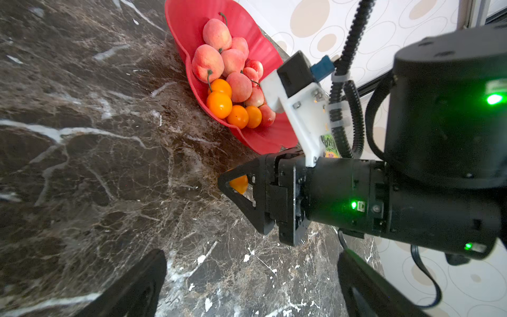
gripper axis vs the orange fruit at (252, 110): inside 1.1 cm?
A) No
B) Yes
A) No
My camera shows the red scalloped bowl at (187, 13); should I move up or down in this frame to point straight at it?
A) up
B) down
A) up
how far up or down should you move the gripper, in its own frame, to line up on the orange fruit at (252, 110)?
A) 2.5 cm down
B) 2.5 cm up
B) 2.5 cm up
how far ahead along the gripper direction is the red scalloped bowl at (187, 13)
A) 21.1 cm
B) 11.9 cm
A) 21.1 cm
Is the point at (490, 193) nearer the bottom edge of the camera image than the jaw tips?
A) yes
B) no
B) no
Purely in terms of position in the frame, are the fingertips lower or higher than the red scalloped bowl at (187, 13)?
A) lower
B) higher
A) lower
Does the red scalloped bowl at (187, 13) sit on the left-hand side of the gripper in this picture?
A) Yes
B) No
A) Yes
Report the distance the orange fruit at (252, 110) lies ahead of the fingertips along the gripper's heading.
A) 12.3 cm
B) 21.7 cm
B) 21.7 cm
